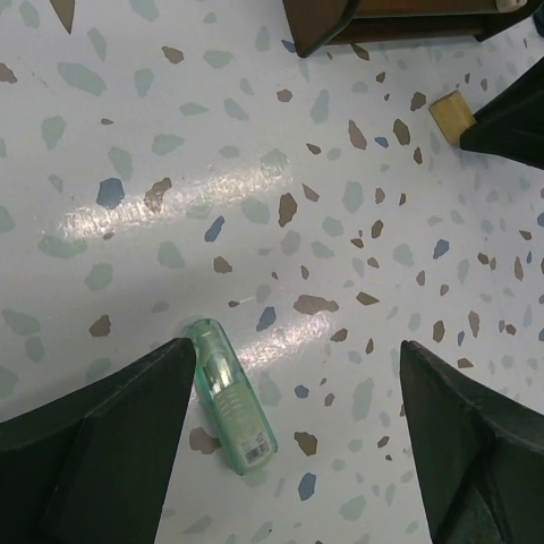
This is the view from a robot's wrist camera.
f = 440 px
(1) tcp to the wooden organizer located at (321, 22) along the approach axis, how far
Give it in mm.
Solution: ~189 mm
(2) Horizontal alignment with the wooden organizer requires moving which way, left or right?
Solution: Right
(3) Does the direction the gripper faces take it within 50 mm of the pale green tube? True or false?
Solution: False
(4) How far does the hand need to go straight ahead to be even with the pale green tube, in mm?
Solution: ~28 mm
